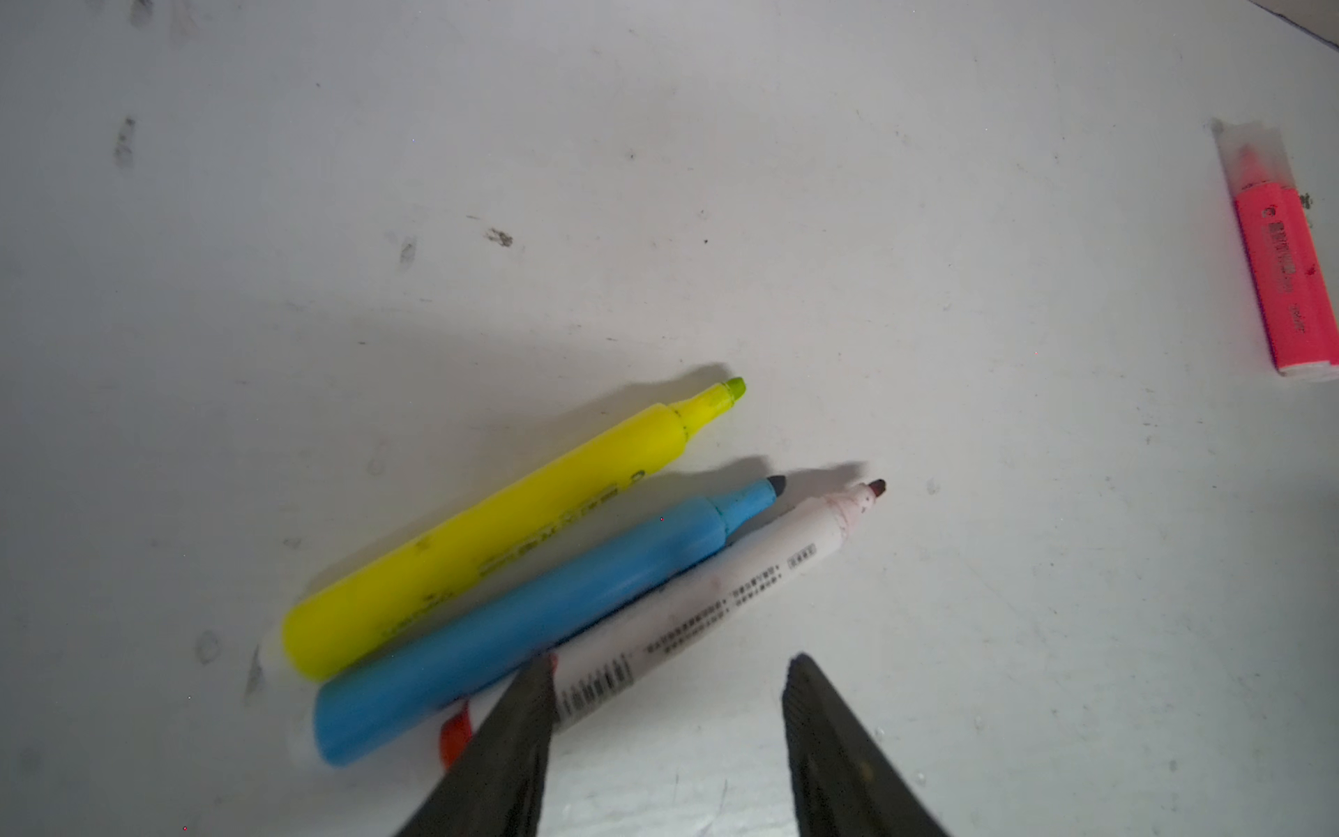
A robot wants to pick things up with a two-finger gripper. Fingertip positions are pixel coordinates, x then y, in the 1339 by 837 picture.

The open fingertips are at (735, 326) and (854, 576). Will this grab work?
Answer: No

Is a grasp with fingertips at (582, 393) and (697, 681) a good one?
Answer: Yes

